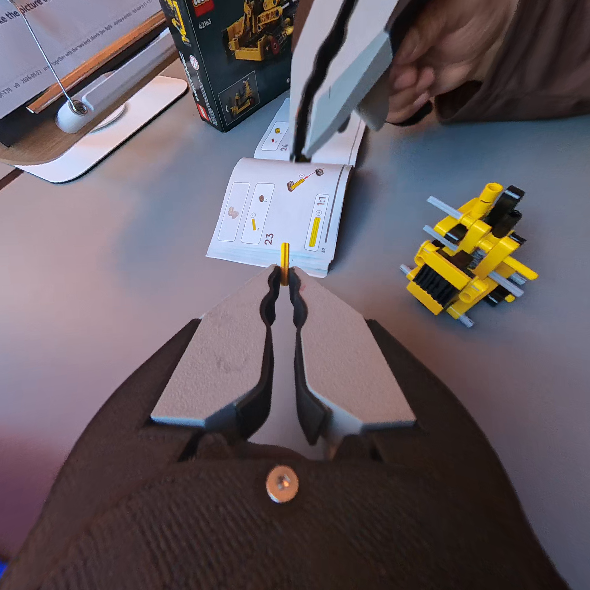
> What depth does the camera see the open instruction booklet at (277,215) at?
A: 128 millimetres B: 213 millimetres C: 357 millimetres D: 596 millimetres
B
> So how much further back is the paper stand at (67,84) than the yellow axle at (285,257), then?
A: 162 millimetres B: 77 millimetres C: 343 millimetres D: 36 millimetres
B
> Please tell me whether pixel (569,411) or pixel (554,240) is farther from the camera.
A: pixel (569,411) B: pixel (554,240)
B
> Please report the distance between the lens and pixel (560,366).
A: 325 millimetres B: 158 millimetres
B
